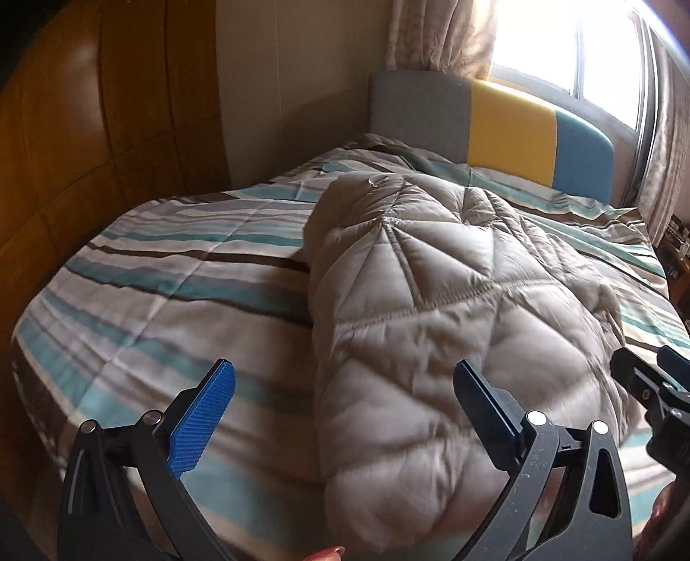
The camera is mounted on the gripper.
Query: What's the depth of the point at x=167, y=231 in this frame? Reply in plain English.
Result: 416 mm.
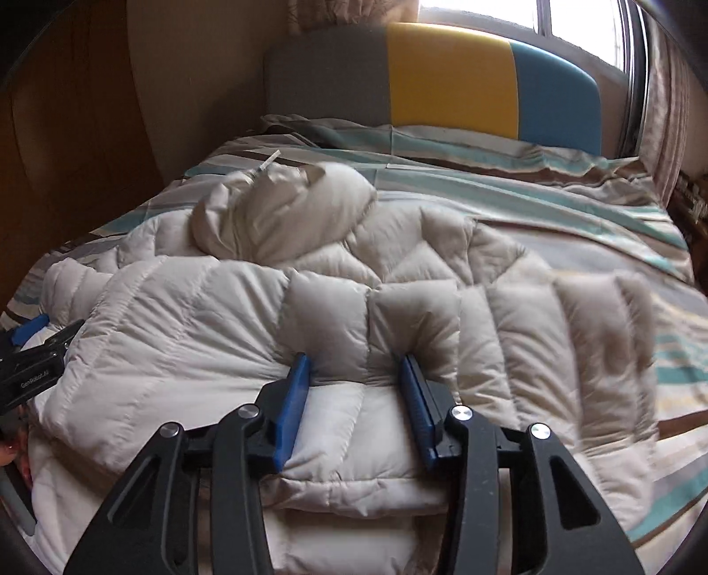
Query: What's the depth of the point at x=471, y=171 in this frame? Reply in plain English.
Result: 551 mm.
